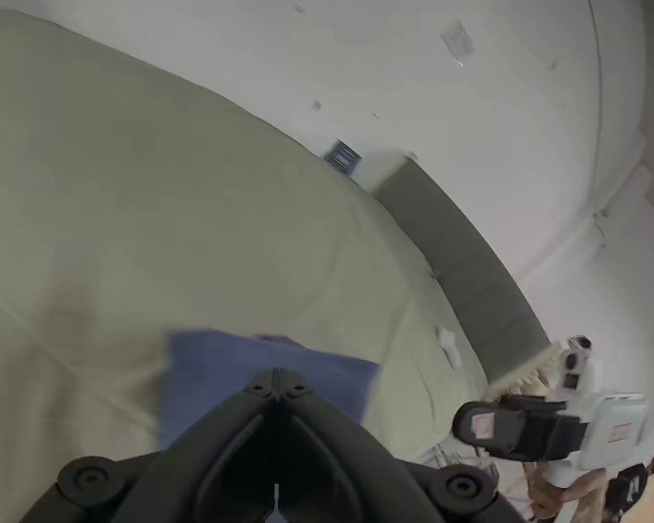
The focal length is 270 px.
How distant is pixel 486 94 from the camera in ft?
4.118

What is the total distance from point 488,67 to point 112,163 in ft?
5.864

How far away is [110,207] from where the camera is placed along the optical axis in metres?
0.236

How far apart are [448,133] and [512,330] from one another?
1.136 m

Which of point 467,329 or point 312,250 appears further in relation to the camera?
point 467,329

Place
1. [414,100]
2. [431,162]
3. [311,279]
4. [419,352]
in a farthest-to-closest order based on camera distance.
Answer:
[431,162] → [414,100] → [419,352] → [311,279]

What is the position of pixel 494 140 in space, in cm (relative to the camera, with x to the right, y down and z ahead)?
(116.9, -80.0, 152.3)

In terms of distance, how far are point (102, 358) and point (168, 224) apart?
0.625 feet

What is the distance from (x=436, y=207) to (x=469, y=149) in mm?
706

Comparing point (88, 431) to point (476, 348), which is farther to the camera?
point (476, 348)

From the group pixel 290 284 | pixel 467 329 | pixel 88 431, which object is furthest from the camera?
pixel 467 329

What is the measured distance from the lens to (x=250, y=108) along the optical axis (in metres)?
0.973

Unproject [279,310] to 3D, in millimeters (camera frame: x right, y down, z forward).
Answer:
(-63, 66, 354)

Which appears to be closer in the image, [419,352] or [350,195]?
[419,352]

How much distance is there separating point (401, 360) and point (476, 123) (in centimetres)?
156.9

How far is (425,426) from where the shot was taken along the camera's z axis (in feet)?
1.469

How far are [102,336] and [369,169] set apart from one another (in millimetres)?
1469

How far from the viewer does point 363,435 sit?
0.066 metres

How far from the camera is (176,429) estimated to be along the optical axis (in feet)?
0.531

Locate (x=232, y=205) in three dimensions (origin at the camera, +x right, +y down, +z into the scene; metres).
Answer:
(-0.155, -0.094, 0.425)

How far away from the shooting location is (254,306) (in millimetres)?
324

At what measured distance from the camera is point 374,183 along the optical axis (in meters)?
1.534

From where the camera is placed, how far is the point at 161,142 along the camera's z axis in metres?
0.380
